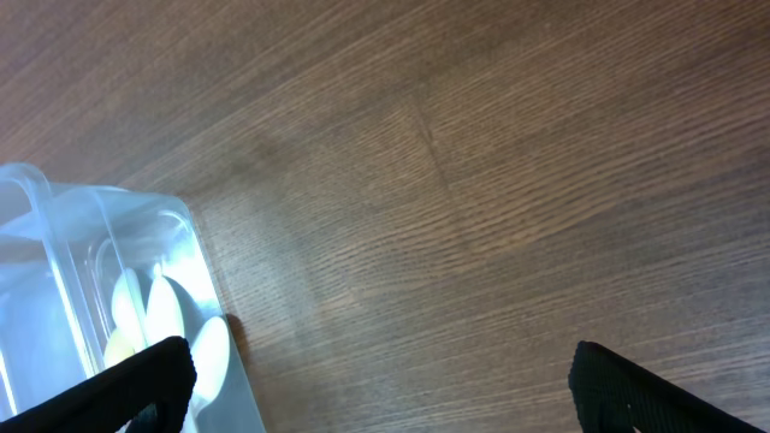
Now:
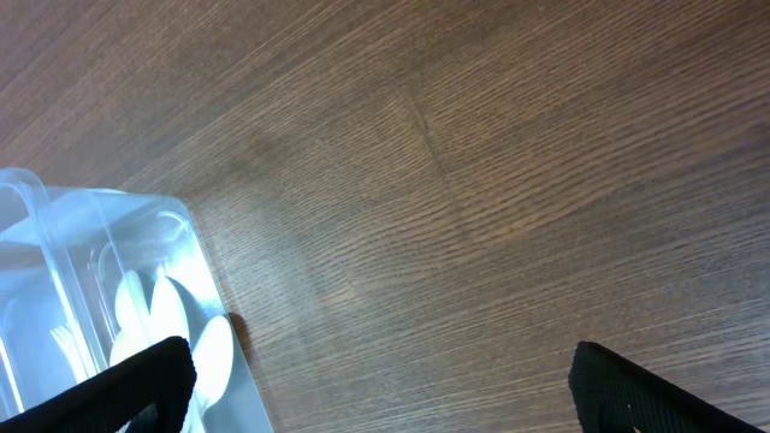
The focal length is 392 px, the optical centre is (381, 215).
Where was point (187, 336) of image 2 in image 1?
[184, 336]
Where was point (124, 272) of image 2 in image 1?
[123, 270]
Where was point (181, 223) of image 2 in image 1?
[181, 222]
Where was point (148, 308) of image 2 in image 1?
[145, 307]
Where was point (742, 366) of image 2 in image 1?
[735, 383]
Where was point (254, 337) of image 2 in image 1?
[251, 339]
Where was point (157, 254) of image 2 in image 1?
[154, 252]
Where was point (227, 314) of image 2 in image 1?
[225, 315]
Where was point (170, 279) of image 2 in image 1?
[167, 278]
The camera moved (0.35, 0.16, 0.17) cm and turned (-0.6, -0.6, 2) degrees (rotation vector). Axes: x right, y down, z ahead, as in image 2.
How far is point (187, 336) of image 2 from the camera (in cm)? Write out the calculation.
In image 1: (184, 336)
Lens distortion: small
Corrected for the turn = (184, 336) rotated by (0.6, 0.6, -2) degrees = (194, 338)
Disparity in x = 194 − 187 = 7 px, too small to triangulate
Depth ≈ 26.3 cm
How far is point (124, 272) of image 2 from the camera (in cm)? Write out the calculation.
In image 1: (123, 270)
Lens distortion: small
Corrected for the turn = (123, 270) rotated by (0.6, 0.6, -2) degrees = (131, 274)
Disparity in x = 131 − 124 = 7 px, too small to triangulate
Depth ≈ 28.8 cm
